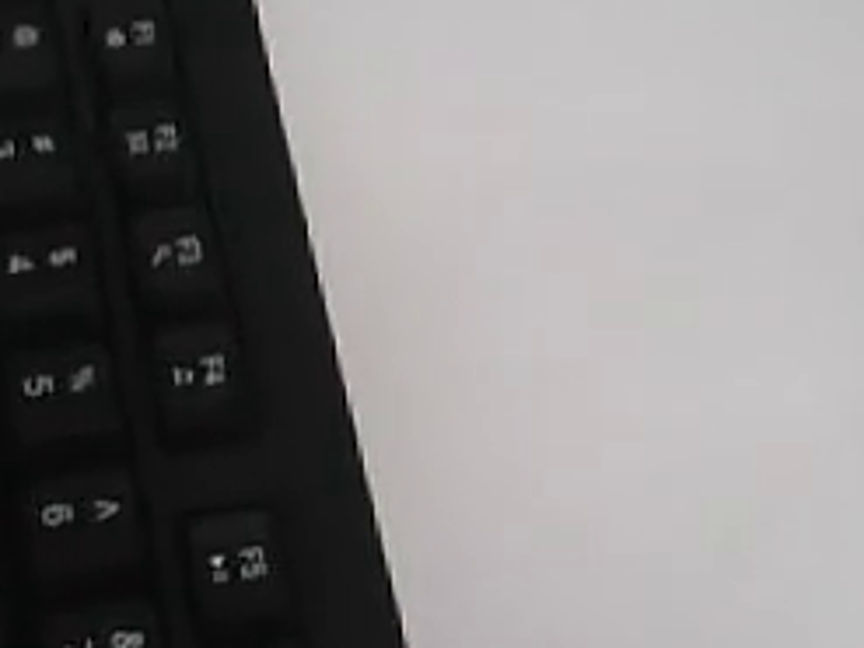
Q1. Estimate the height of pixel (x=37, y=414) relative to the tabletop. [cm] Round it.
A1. ~2 centimetres

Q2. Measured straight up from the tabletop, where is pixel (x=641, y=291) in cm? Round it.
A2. ~0 centimetres

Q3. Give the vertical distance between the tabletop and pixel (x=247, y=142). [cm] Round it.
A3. ~2 centimetres

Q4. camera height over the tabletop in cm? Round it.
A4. ~24 centimetres

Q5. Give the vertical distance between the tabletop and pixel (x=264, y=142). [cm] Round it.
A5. ~2 centimetres

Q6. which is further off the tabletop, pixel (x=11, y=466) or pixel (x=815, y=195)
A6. pixel (x=11, y=466)

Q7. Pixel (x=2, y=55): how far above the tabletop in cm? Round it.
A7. ~2 centimetres

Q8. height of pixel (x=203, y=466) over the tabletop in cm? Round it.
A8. ~2 centimetres

